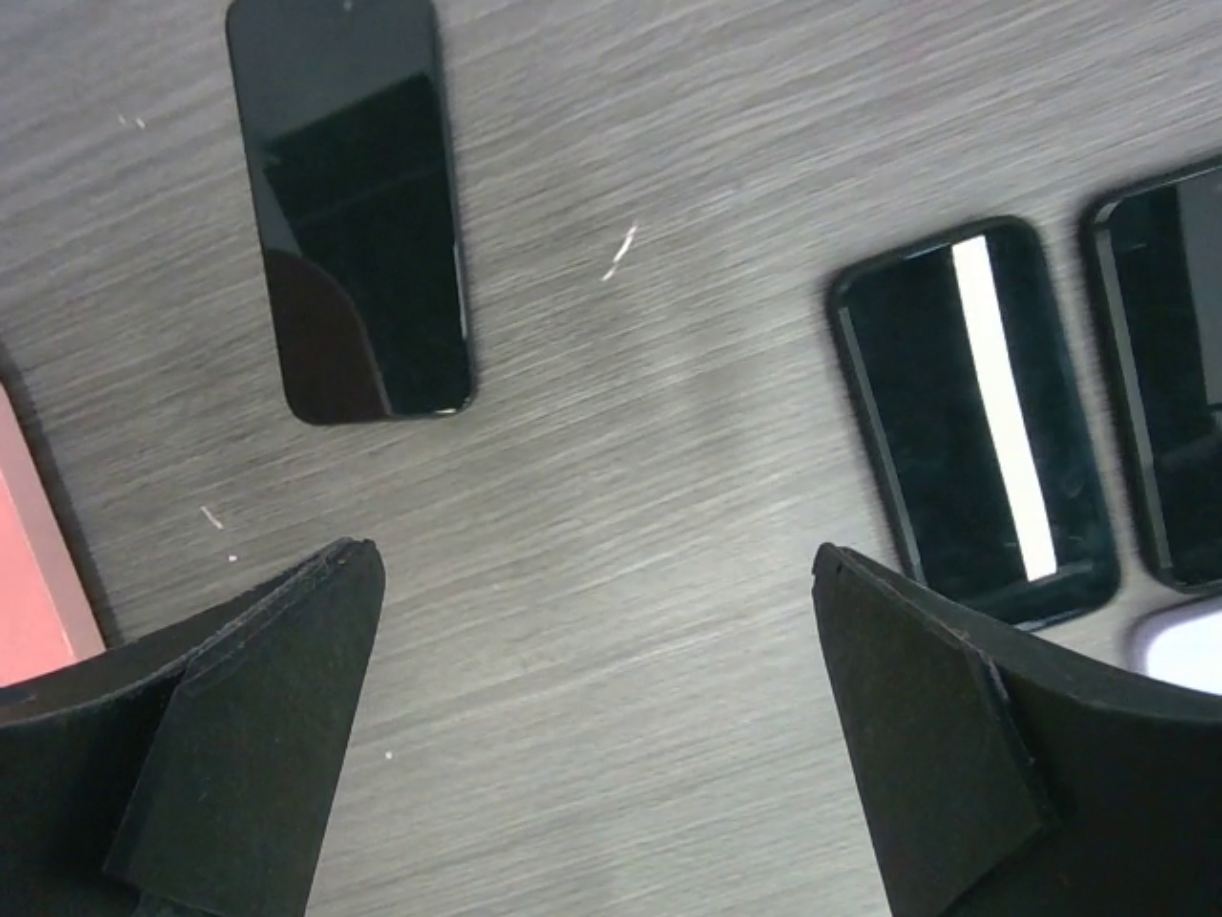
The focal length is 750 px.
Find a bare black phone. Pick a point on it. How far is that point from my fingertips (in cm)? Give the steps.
Where the fingertips would meet: at (596, 554), depth ≈ 14.9 cm
Bare black phone: at (1152, 234), depth ≈ 25.1 cm
Ahead = object depth − fingertip depth = 25.1 − 14.9 = 10.2 cm
Right of the fingertips ≈ 18.6 cm
Down from the fingertips ≈ -9.6 cm
Distance = √(ahead² + right² + down²) = √(10.2² + 18.6² + (-9.6)²) = 23.3 cm
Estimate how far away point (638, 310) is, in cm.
27.0
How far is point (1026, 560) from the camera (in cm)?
27.4
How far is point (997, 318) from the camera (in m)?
0.26
